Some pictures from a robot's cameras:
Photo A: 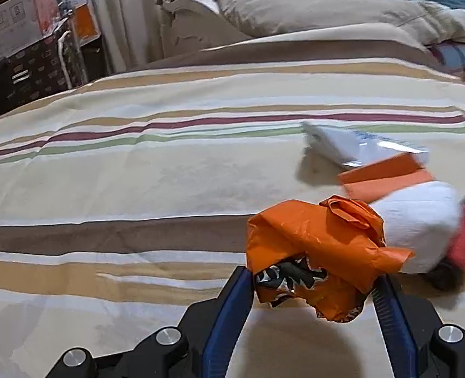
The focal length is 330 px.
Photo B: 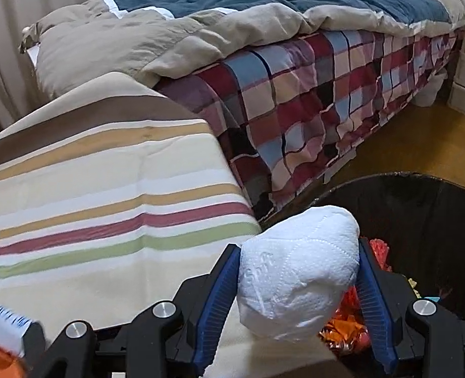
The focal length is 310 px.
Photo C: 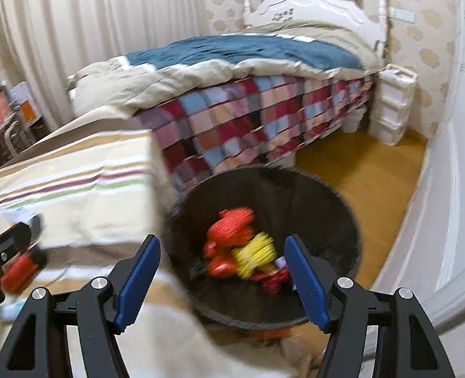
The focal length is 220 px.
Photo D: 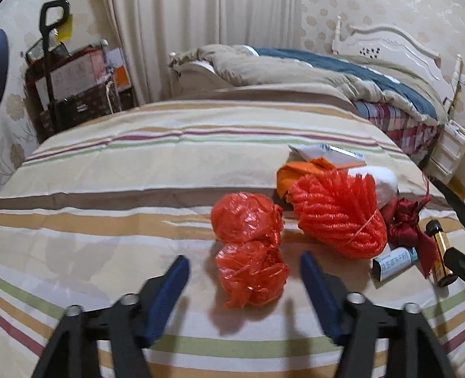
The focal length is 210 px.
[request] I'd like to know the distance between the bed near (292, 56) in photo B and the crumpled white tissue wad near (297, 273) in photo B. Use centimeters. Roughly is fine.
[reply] 52 cm
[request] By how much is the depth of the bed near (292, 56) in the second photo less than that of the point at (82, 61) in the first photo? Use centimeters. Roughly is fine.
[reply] 93 cm
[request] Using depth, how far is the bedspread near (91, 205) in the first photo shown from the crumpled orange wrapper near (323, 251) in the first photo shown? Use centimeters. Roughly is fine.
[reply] 19 cm
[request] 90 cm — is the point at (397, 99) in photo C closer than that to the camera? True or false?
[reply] false
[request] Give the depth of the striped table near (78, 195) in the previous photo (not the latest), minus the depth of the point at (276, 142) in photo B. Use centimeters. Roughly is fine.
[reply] -34 cm
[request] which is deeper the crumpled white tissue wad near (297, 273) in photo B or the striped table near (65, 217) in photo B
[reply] the striped table
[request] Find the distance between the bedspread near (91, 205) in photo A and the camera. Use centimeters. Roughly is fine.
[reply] 23 cm
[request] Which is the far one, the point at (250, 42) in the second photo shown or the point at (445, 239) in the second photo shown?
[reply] the point at (250, 42) in the second photo shown
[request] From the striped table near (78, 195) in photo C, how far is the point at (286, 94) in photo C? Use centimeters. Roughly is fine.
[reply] 74 cm
